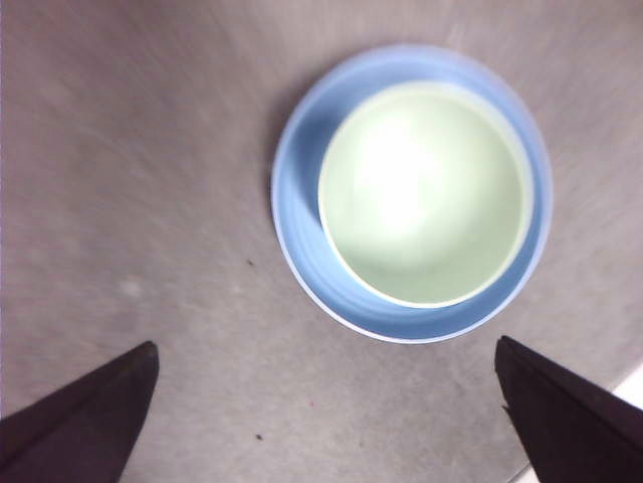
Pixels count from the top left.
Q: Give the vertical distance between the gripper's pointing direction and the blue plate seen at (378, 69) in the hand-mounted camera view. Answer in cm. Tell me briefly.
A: Moving 7.2 centimeters up aligns it.
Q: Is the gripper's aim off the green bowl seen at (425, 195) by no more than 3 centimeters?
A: No
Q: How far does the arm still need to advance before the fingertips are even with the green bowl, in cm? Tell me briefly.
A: That'd be 22.8 centimeters.
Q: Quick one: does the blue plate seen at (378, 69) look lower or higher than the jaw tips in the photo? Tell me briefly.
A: The blue plate seen at (378, 69) is higher in the photo.
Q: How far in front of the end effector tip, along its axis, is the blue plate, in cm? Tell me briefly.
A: 24.8 centimeters or so.
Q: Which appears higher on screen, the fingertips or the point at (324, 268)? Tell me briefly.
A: The point at (324, 268) is higher in the image.
